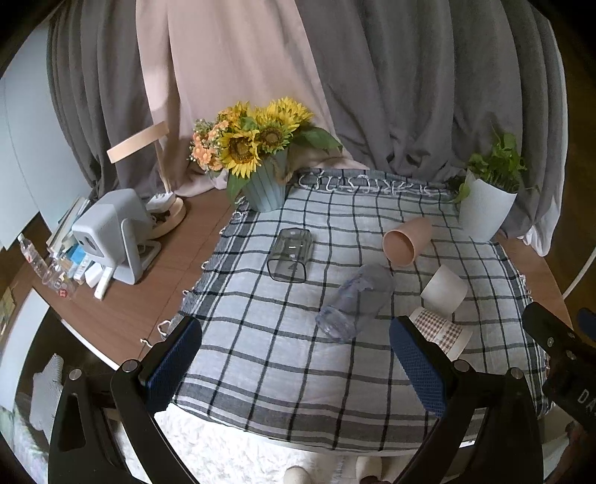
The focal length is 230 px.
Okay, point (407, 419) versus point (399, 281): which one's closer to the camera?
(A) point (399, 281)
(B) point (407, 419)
B
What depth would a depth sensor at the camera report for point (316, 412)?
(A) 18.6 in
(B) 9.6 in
B
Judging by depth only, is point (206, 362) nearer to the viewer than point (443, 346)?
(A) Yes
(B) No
B
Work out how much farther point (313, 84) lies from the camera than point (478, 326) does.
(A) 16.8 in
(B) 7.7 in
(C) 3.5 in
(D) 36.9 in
B
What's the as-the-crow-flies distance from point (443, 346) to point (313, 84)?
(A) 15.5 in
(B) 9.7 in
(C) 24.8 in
C
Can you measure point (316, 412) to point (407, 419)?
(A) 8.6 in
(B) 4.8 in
B
